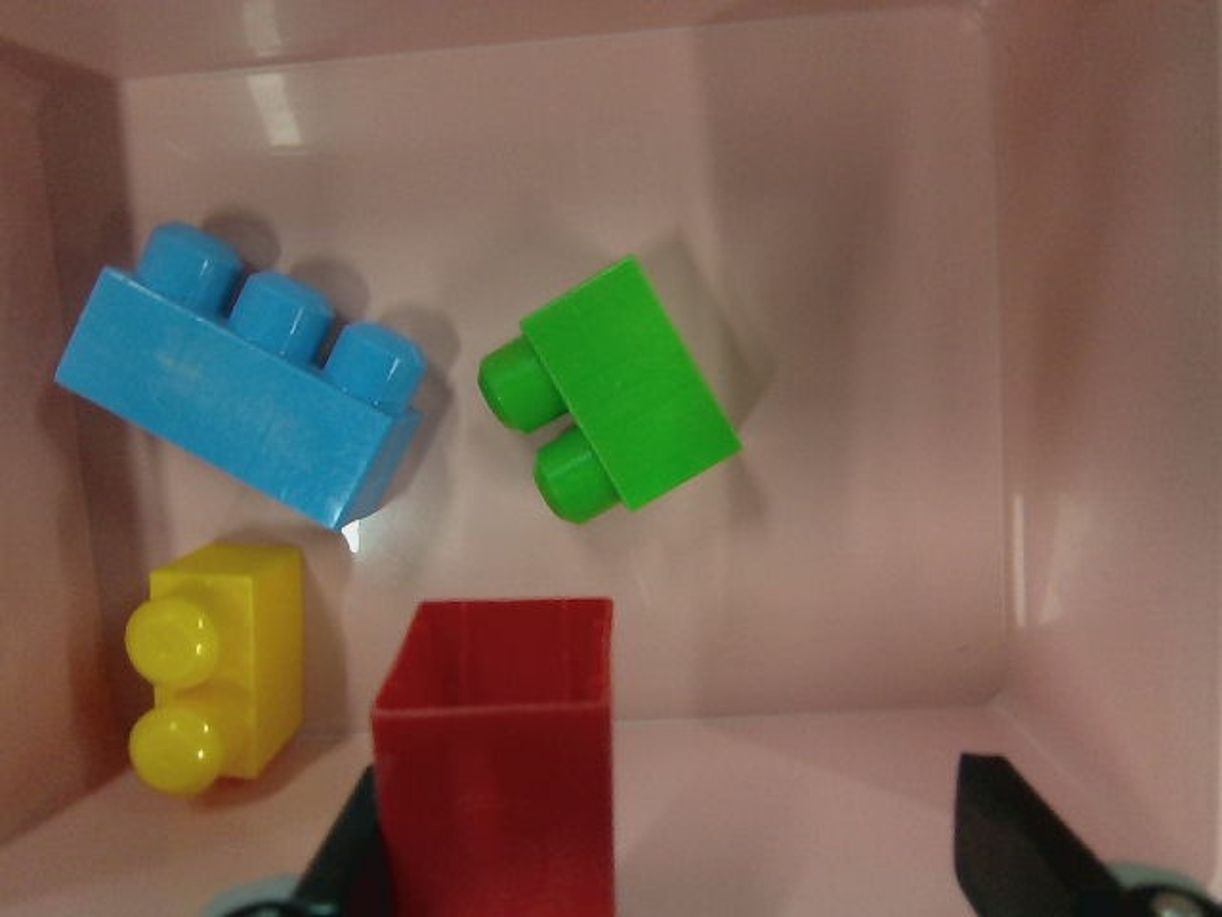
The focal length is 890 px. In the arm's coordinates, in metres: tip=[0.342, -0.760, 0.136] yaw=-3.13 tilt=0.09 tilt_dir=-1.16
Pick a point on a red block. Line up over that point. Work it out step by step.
Red block: at (468, 839)
Where the gripper would land: (666, 620)
Error right in the image ≈ -0.031 m
Error up in the image ≈ 0.006 m (measured parallel to the ground, though from here the point appears below the landing spot)
Image right, in the arm's axes = (cos(yaw), sin(yaw)) = (cos(-3.13), sin(-3.13)) = (-1.000, -0.012)
Image up, in the arm's axes = (-sin(yaw), cos(yaw)) = (0.012, -1.000)
Move = error right × image right + error up × image up = -0.031 × (-1.000, -0.012) + 0.006 × (0.012, -1.000) = (0.031, -0.006) m
Target = tip + move = (0.342, -0.760) + (0.031, -0.006) = (0.373, -0.766) m
Distance to move = √(0.031² + (-0.006)²) = 0.032 m
Already lined up (within 0.02 m)? 0.032 ≥ 0.02, so no
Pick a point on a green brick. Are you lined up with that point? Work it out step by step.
Green brick: at (600, 354)
Where the gripper would land: (666, 620)
Error right in the image ≈ -0.017 m
Error up in the image ≈ 0.084 m
Image right, in the arm's axes = (cos(yaw), sin(yaw)) = (cos(-3.13), sin(-3.13)) = (-1.000, -0.012)
Image up, in the arm's axes = (-sin(yaw), cos(yaw)) = (0.012, -1.000)
Move = error right × image right + error up × image up = -0.017 × (-1.000, -0.012) + 0.084 × (0.012, -1.000) = (0.018, -0.084) m
Target = tip + move = (0.342, -0.760) + (0.018, -0.084) = (0.360, -0.844) m
Distance to move = √(0.018² + (-0.084)²) = 0.086 m
Lined up (within 0.02 m)? 0.086 ≥ 0.02, so no
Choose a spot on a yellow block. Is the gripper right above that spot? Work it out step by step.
Yellow block: at (214, 639)
Where the gripper would land: (666, 620)
Error right in the image ≈ -0.125 m
Error up in the image ≈ 0.008 m (measured parallel to the ground, though from here the point appears below the landing spot)
Image right, in the arm's axes = (cos(yaw), sin(yaw)) = (cos(-3.13), sin(-3.13)) = (-1.000, -0.012)
Image up, in the arm's axes = (-sin(yaw), cos(yaw)) = (0.012, -1.000)
Move = error right × image right + error up × image up = -0.125 × (-1.000, -0.012) + 0.008 × (0.012, -1.000) = (0.125, -0.007) m
Target = tip + move = (0.342, -0.760) + (0.125, -0.007) = (0.467, -0.767) m
Distance to move = √(0.125² + (-0.007)²) = 0.125 m
Lined up (within 0.02 m)? 0.125 ≥ 0.02, so no
